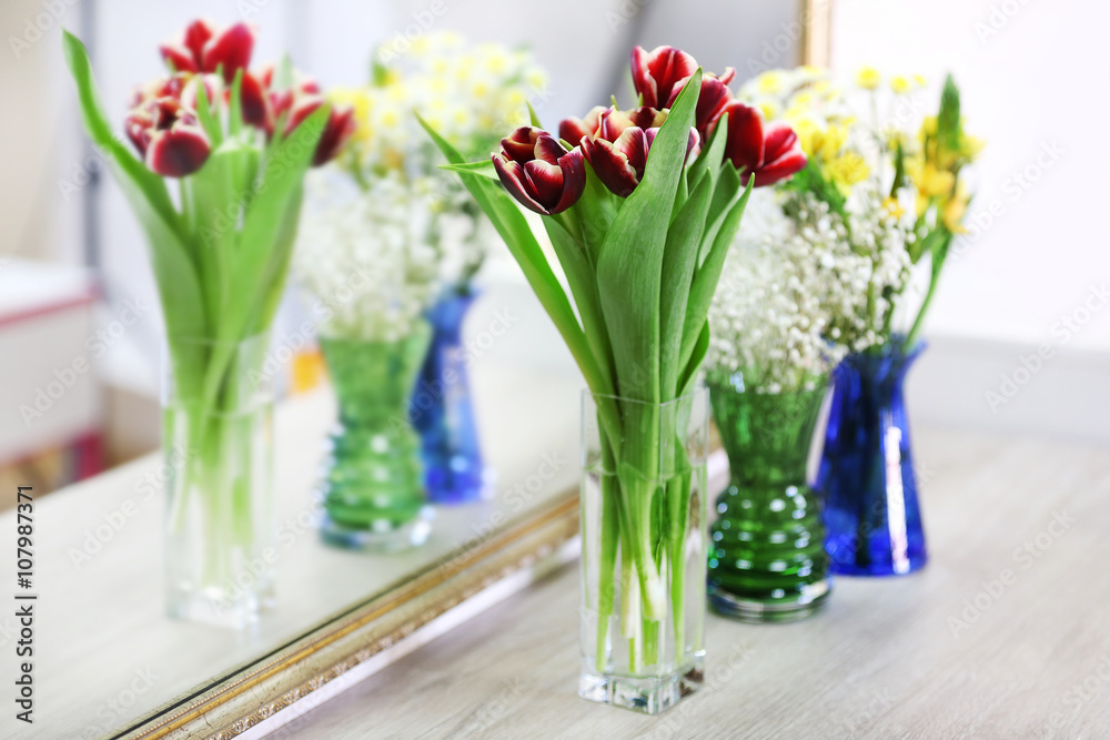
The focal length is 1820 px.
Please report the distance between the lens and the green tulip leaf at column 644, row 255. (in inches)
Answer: Measured from the camera, the green tulip leaf at column 644, row 255 is 42.8 in away.
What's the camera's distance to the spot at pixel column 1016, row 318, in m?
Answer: The camera is separated from the spot at pixel column 1016, row 318 by 1.802 m.
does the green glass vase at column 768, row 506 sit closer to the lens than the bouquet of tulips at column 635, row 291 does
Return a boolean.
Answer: false
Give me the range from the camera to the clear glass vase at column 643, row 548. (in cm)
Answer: The clear glass vase at column 643, row 548 has a depth from the camera of 116.1 cm.
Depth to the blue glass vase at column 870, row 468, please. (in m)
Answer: The blue glass vase at column 870, row 468 has a depth from the camera of 1.400 m.
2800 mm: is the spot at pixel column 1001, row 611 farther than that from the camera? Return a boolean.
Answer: false
